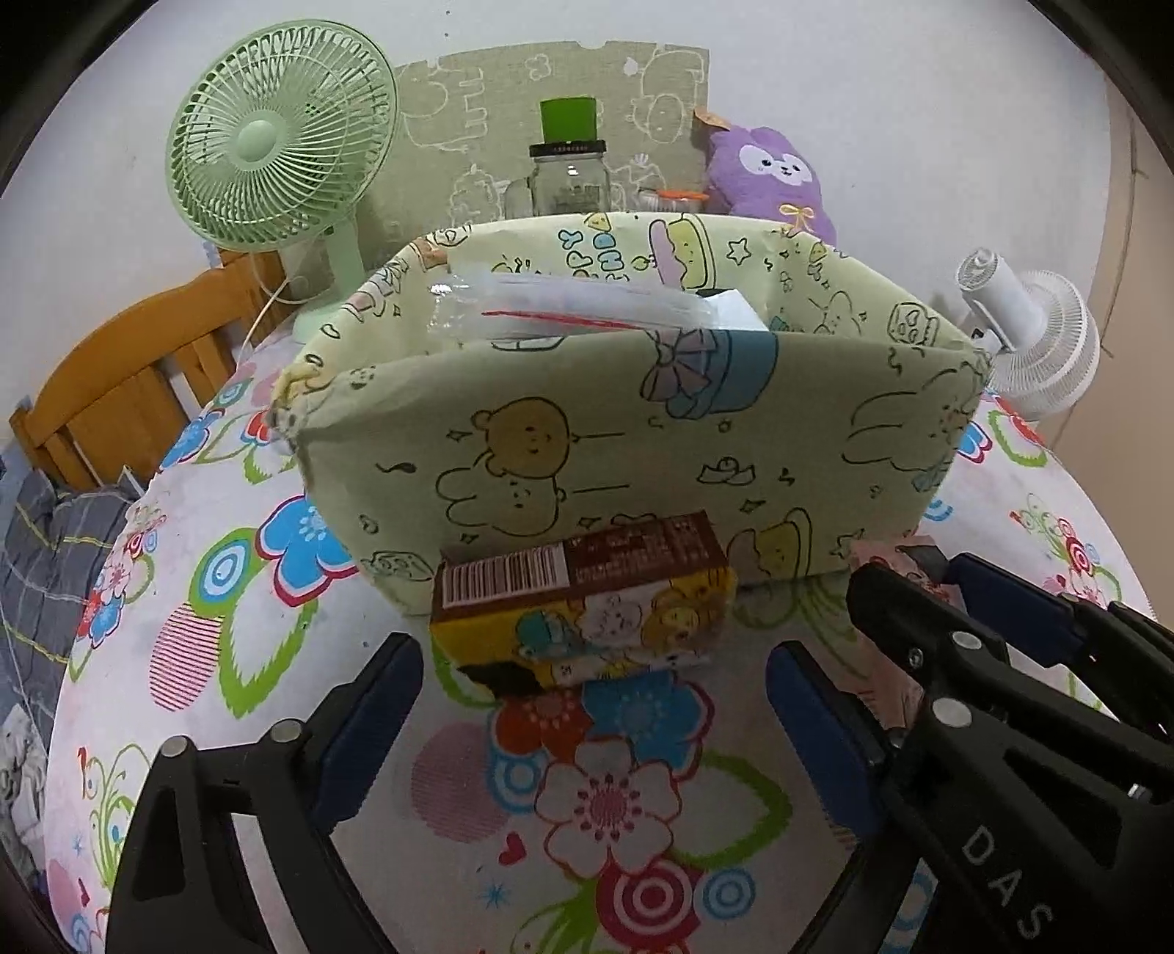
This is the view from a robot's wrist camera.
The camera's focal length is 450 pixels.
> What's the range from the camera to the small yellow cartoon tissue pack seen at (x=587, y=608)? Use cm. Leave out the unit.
10.0
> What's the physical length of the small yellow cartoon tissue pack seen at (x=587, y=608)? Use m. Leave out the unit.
0.073
